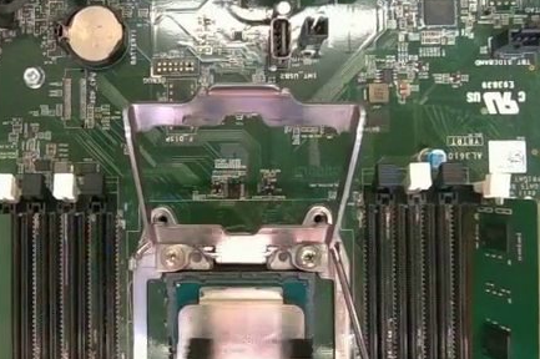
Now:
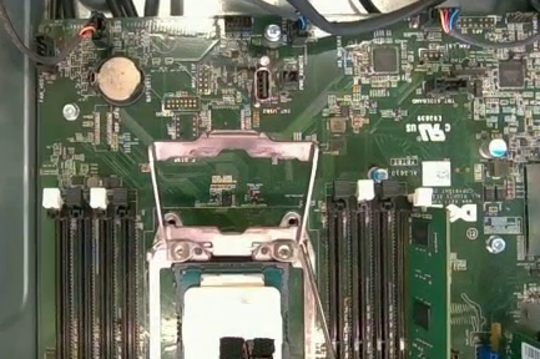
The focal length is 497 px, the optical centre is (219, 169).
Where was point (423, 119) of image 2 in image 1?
[489, 85]
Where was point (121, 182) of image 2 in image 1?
[98, 167]
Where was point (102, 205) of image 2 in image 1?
[70, 195]
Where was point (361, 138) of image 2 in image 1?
[408, 111]
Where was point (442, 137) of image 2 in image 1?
[514, 110]
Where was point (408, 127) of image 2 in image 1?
[470, 97]
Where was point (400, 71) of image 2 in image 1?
[459, 24]
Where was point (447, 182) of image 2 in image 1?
[521, 168]
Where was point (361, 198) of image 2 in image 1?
[413, 188]
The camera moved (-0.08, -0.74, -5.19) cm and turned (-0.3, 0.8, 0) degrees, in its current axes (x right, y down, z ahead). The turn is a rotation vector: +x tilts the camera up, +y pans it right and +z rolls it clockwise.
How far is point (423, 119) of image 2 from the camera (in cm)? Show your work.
In image 1: (489, 85)
Lens distortion: small
Without the rotation = (489, 85) rotated by (0.3, -0.8, 0) degrees = (480, 83)
Disparity in x = 480 − 423 = 57 px
Pixels from centre = 480 − 219 = 261 px
Depth = (focal length × move right − pixels from centre × move ahead) / disparity = (497 × (-0.08) − 261 × (-5.19)) / 57 = (-39.76 − (-1354.59)) / 57 = 1314.83 / 57 = 23.1 cm
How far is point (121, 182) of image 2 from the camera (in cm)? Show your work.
In image 1: (98, 167)
Lens distortion: small
Without the rotation = (98, 167) rotated by (0.3, -0.8, 0) degrees = (91, 164)
Disparity in x = 91 − 121 = -30 px
Pixels from centre = 91 − 219 = -128 px
Depth = (focal length × move right − pixels from centre × move ahead) / disparity = (497 × (-0.08) − (-128) × (-5.19)) / (-30) = (-39.76 − 664.32) / (-30) = -704.08 / (-30) = 23.5 cm
